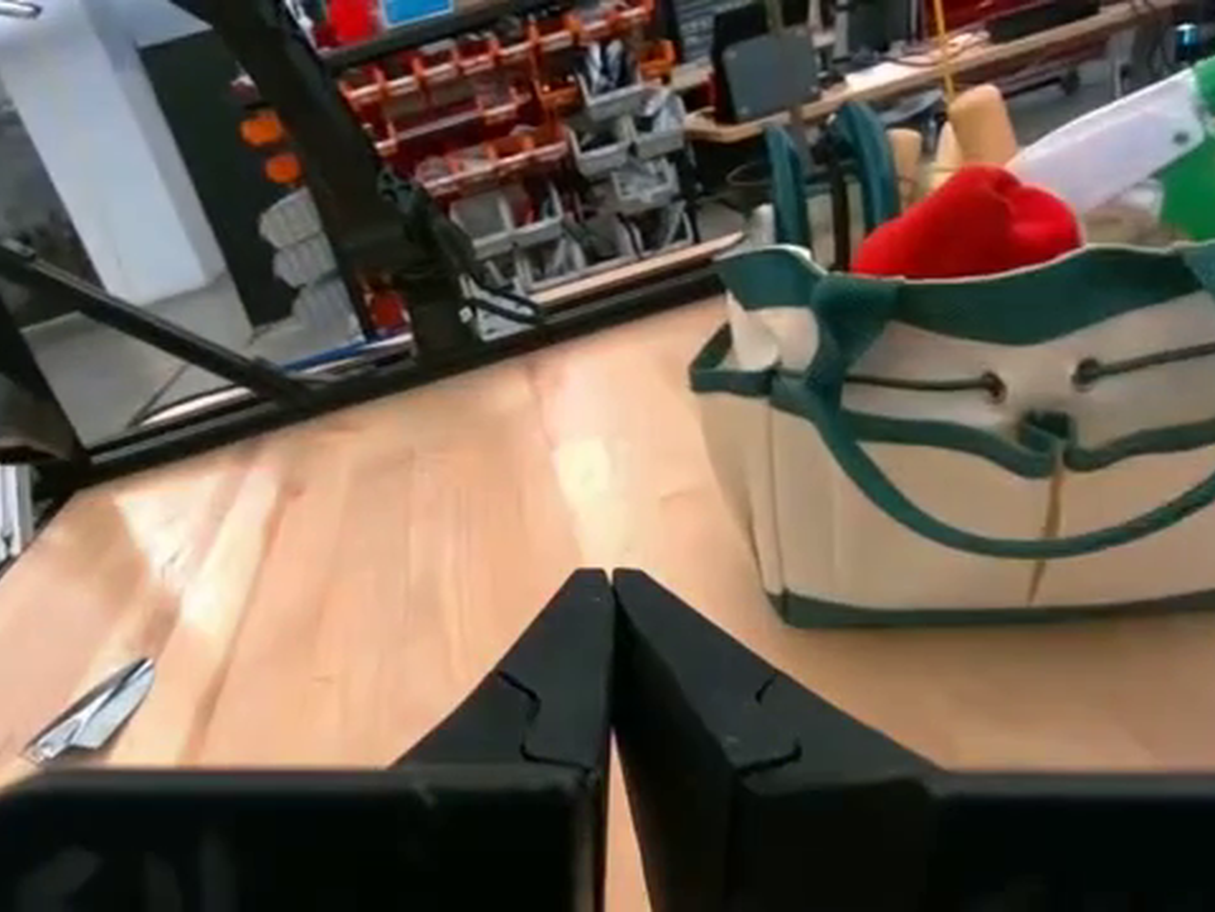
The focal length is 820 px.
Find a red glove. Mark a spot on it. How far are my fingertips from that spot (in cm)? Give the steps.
Where the fingertips would meet: at (602, 598), depth ≈ 10.9 cm
Red glove: at (988, 226), depth ≈ 22.4 cm
Ahead = object depth − fingertip depth = 22.4 − 10.9 = 11.5 cm
Right of the fingertips ≈ 11.8 cm
Down from the fingertips ≈ -8.2 cm
Distance = √(ahead² + right² + down²) = √(11.5² + 11.8² + (-8.2)²) = 18.4 cm
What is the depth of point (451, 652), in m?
0.38
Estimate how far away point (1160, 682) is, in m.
0.26
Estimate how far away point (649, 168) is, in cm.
227.9
